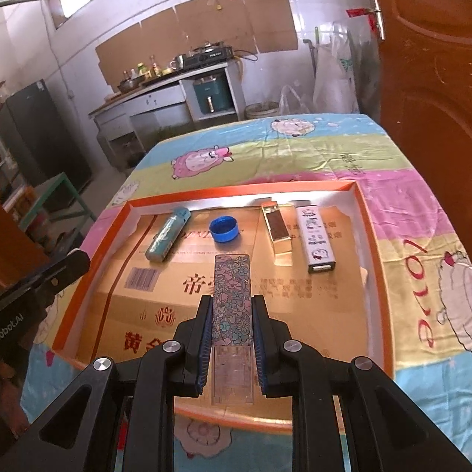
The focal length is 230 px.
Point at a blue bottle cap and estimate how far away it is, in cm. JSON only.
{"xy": [224, 229], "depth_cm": 24.9}
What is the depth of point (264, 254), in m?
0.220
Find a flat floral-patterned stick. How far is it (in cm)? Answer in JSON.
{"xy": [232, 296], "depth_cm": 11.4}
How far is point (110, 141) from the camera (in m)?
1.652
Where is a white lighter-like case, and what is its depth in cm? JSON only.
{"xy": [315, 236], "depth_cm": 20.5}
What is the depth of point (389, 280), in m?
0.171
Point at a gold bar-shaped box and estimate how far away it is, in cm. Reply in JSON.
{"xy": [277, 229], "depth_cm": 21.3}
